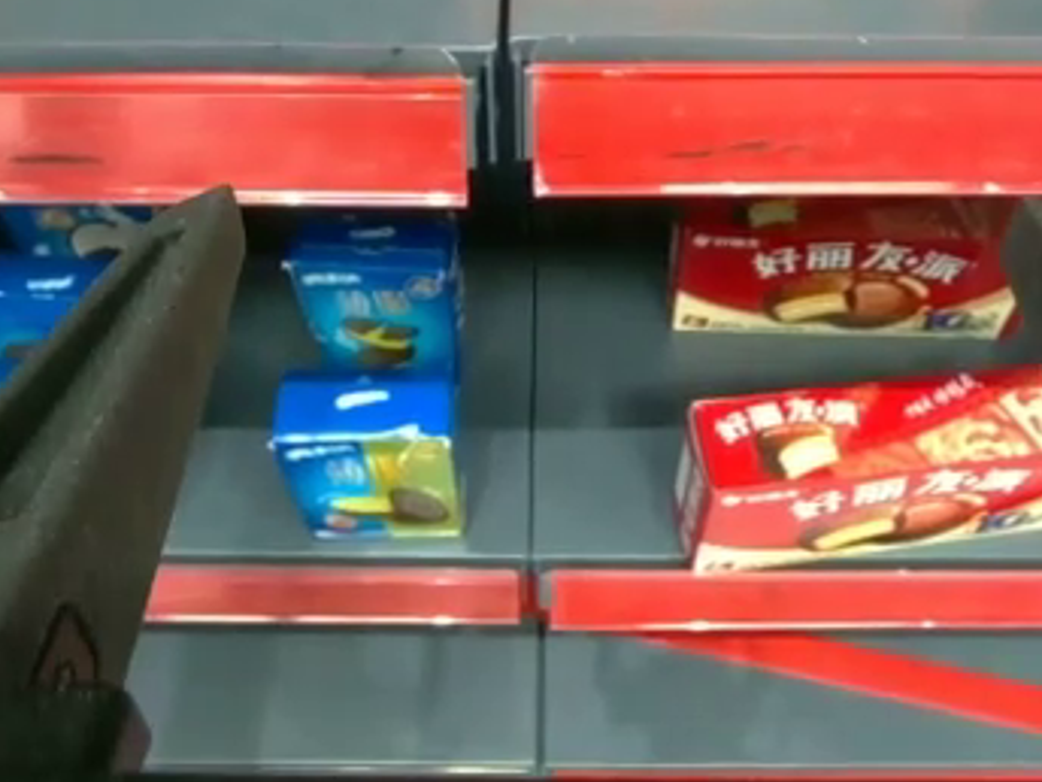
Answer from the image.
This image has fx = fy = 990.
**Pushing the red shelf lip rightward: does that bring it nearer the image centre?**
yes

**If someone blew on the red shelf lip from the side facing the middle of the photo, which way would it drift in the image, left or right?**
left

